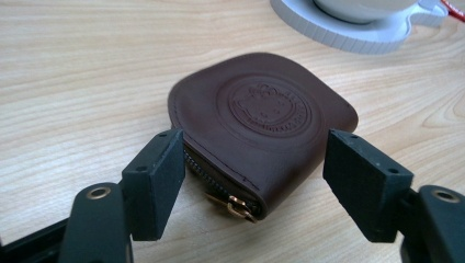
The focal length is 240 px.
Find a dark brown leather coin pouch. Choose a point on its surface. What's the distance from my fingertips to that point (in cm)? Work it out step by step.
Where the fingertips would meet: at (252, 147), depth ≈ 11.4 cm
Dark brown leather coin pouch: at (256, 111), depth ≈ 13.4 cm
Forward = object depth − fingertip depth = 13.4 − 11.4 = 2.0 cm
Right of the fingertips ≈ 0.4 cm
Down from the fingertips ≈ -1.9 cm
Total distance = √(forward² + right² + down²) = √(2.0² + 0.4² + (-1.9)²) = 2.8 cm
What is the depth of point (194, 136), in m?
0.115
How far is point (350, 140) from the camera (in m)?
0.086
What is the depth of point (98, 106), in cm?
15.3
